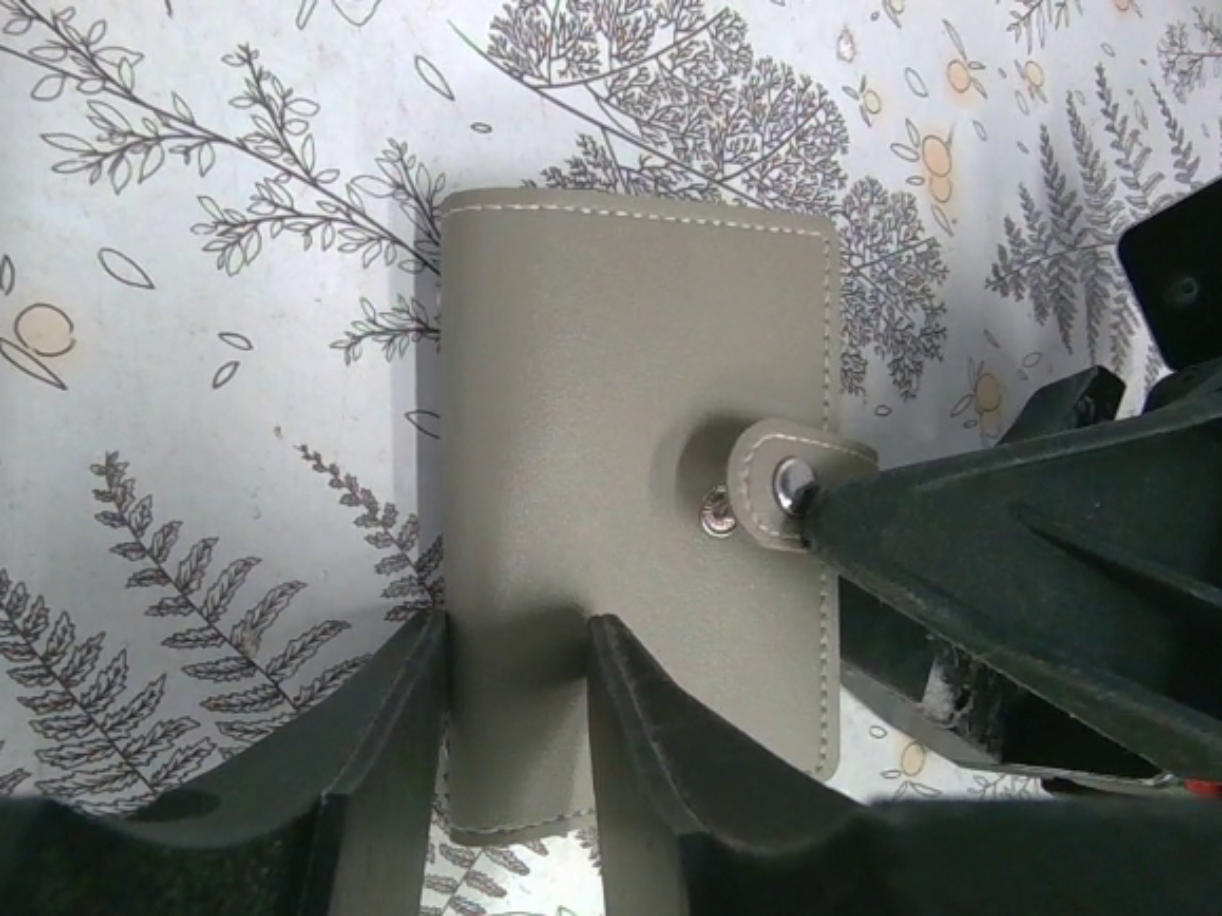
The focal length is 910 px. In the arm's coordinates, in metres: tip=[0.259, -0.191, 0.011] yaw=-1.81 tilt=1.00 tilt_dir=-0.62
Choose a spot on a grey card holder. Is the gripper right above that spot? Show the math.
Grey card holder: pixel (640, 311)
Where the gripper would land: (516, 630)
Offset right in the picture ~ 0.017 m
Offset up in the picture ~ 0.053 m
Picture right, in the arm's axes = (cos(yaw), sin(yaw)) = (cos(-1.81), sin(-1.81)) = (-0.237, -0.972)
Picture up, in the arm's axes = (-sin(yaw), cos(yaw)) = (0.972, -0.237)
Move = offset right * picture right + offset up * picture up = 0.017 * (-0.237, -0.972) + 0.053 * (0.972, -0.237) = (0.047, -0.029) m
Goal = tip + move = (0.259, -0.191) + (0.047, -0.029) = (0.306, -0.220) m
Length of the move = sqrt(0.047**2 + (-0.029)**2) = 0.055 m
Lined up (within 0.02 m)? 0.055 >= 0.02, so no
